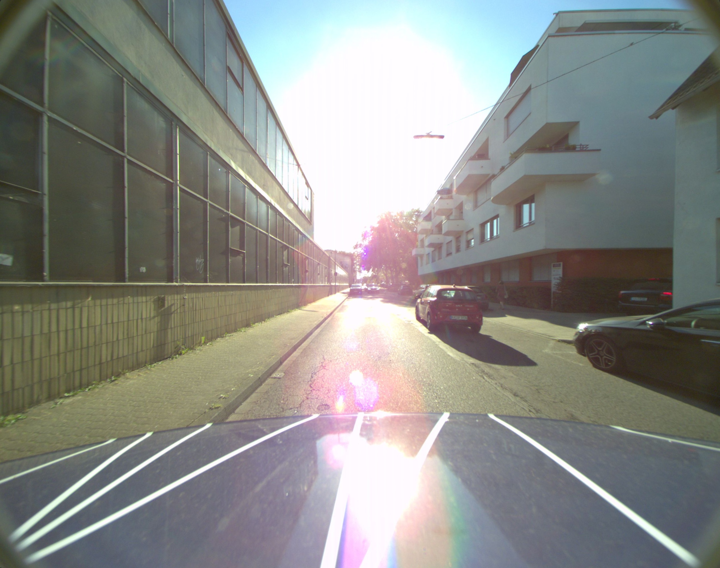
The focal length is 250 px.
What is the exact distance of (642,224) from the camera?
1177 cm

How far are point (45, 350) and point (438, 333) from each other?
23.0 feet

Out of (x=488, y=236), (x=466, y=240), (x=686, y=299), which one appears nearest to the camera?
(x=686, y=299)

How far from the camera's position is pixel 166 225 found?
465 cm

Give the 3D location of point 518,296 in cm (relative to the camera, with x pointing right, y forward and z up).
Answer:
(958, 1547, -59)

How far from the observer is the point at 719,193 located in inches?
240

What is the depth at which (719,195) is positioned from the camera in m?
6.07

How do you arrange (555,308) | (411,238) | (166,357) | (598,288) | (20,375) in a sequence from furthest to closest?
1. (411,238)
2. (555,308)
3. (598,288)
4. (166,357)
5. (20,375)

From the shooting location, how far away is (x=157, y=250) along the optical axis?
4458 millimetres

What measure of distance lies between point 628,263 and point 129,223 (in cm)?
1881

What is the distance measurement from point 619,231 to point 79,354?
18117 millimetres

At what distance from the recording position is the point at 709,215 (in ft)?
20.5

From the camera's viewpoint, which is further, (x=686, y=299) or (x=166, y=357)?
(x=686, y=299)

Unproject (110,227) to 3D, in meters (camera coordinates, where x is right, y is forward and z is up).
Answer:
(-3.62, 3.65, 0.85)

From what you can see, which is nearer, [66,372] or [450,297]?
[66,372]

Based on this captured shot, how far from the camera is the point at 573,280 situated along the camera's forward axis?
12563 mm

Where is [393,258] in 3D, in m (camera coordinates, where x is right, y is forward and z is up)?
(7.87, 62.01, 6.92)

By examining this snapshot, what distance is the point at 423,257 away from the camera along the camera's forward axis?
4175 centimetres

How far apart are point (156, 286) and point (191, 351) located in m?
1.55

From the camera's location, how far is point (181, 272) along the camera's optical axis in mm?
5093

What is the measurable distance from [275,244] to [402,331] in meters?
6.33

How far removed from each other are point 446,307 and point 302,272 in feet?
35.7

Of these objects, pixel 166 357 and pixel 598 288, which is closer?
pixel 166 357
